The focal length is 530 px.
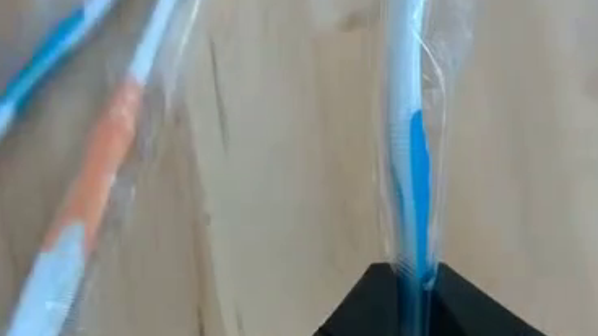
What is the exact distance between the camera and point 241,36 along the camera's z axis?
0.182 metres

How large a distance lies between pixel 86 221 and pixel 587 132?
16.9cm

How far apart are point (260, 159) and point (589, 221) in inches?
4.49

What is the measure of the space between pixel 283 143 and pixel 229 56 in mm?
34

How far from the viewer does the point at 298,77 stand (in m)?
0.180

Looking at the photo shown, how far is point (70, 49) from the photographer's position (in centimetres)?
18.4

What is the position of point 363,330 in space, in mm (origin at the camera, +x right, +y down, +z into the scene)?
(9, 23, 72)

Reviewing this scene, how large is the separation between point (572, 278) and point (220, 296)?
0.118m

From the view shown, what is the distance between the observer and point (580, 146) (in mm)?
174

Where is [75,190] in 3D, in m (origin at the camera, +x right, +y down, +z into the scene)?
(-0.070, 0.008, 0.177)

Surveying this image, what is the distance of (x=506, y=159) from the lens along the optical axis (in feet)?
0.573

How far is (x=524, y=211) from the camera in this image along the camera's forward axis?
0.172 metres

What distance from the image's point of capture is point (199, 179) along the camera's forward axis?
178 millimetres

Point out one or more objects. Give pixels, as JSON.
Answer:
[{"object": "wrapped blue-and-white toothbrush", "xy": [415, 109]}]

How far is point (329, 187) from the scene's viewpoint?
176mm
